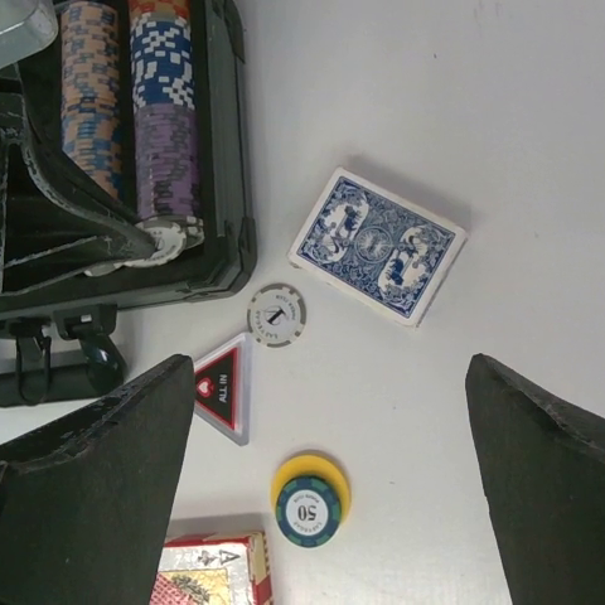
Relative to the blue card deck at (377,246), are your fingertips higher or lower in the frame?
Lower.
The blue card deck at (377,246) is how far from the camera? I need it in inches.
12.5 inches.
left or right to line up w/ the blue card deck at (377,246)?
Right.
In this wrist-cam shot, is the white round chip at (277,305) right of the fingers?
No.
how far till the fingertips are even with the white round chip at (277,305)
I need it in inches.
5.5 inches.
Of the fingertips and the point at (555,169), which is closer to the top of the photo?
The point at (555,169).
